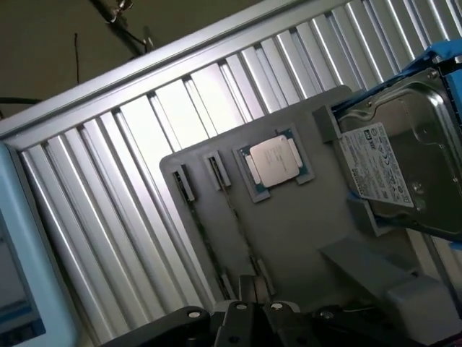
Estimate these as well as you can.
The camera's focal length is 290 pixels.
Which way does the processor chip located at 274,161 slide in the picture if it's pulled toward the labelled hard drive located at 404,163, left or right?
right
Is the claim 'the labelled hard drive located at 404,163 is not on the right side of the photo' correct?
no
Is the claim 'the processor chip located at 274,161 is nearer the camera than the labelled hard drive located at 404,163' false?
yes
